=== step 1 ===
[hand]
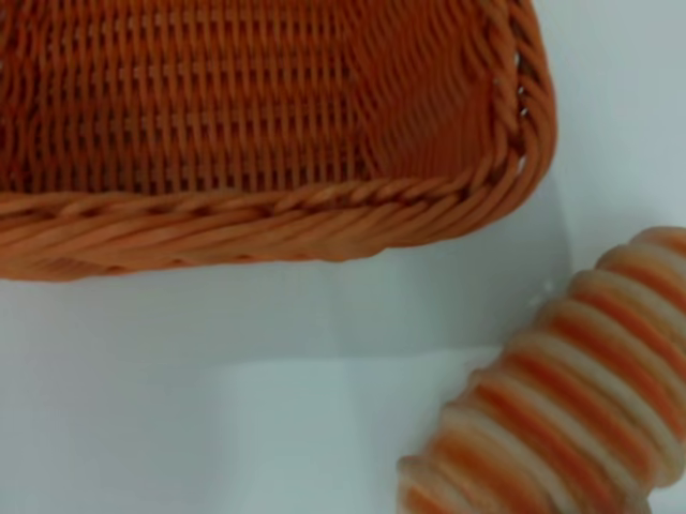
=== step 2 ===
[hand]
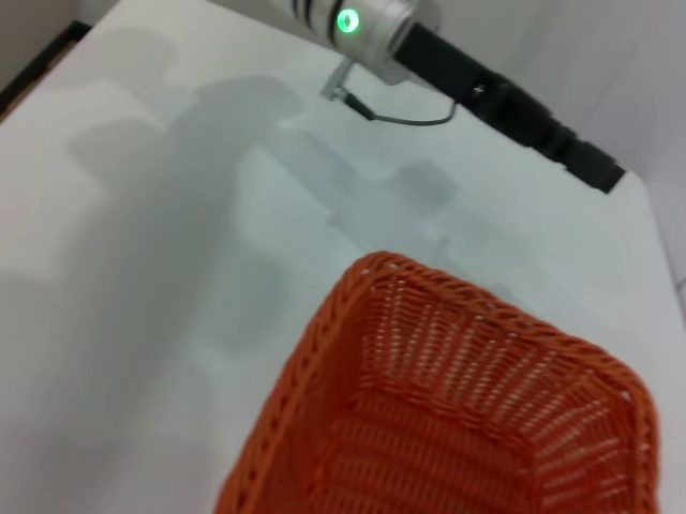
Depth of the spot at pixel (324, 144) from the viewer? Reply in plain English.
From where the picture was taken, the spot at pixel (324, 144) is about 0.585 m away.
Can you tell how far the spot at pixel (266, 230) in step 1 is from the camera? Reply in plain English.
Seen from the camera, the spot at pixel (266, 230) in step 1 lies at a depth of 0.141 m.
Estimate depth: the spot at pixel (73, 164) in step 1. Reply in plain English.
The camera sees the spot at pixel (73, 164) in step 1 at a depth of 0.236 m.
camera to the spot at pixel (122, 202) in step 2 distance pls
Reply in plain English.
The range from the camera to the spot at pixel (122, 202) in step 2 is 0.462 m.
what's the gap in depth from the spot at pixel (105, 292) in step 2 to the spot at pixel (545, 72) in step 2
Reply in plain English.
Depth-wise, the spot at pixel (545, 72) in step 2 exceeds the spot at pixel (105, 292) in step 2 by 0.283 m.
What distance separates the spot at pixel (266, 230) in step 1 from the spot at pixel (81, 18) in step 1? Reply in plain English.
The distance from the spot at pixel (266, 230) in step 1 to the spot at pixel (81, 18) in step 1 is 0.167 m.
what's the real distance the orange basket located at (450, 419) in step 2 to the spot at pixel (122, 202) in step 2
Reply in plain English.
The orange basket located at (450, 419) in step 2 and the spot at pixel (122, 202) in step 2 sit about 0.270 m from each other.
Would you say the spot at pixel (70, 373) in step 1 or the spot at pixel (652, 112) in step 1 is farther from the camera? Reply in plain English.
Given the spot at pixel (70, 373) in step 1 and the spot at pixel (652, 112) in step 1, the farther one from the lens is the spot at pixel (652, 112) in step 1.
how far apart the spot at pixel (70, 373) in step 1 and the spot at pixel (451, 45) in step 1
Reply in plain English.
A string stretched from the spot at pixel (70, 373) in step 1 to the spot at pixel (451, 45) in step 1 would measure 0.161 m.
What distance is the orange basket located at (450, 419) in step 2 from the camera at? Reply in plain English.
The orange basket located at (450, 419) in step 2 sits 0.416 m from the camera.
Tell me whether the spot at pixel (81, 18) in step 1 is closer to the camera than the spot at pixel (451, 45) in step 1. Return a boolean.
false
